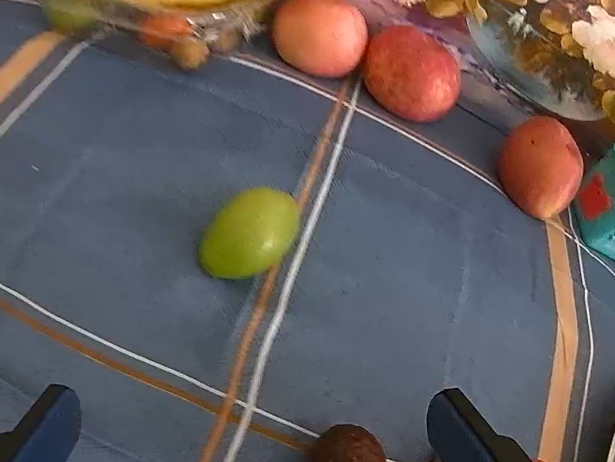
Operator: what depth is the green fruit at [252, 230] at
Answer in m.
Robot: ~0.182 m
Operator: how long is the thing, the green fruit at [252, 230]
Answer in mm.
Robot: ~52 mm
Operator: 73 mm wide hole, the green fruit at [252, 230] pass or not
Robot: Yes
